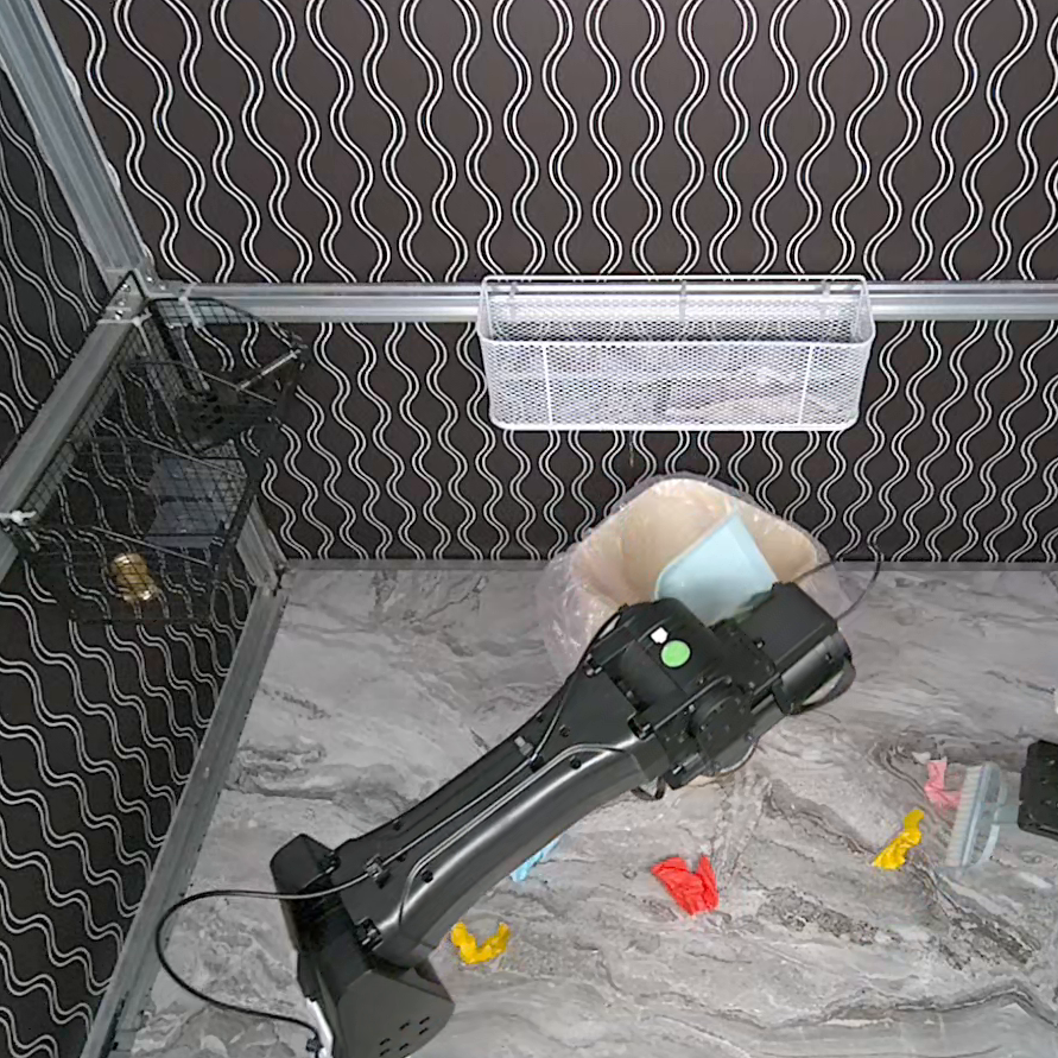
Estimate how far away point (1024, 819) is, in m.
0.666
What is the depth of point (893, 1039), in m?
0.844
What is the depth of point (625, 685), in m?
0.473
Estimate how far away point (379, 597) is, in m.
1.200
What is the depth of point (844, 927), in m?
0.912
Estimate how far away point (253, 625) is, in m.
1.233
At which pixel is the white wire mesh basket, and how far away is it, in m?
(653, 355), 1.044 m
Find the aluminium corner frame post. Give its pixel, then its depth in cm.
(13, 6), 73.3 cm
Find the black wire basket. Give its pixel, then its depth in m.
(139, 491), 0.941 m
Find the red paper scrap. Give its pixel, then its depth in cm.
(694, 887), 91.1 cm
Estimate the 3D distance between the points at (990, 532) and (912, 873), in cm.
53.3
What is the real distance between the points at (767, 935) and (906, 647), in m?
0.433
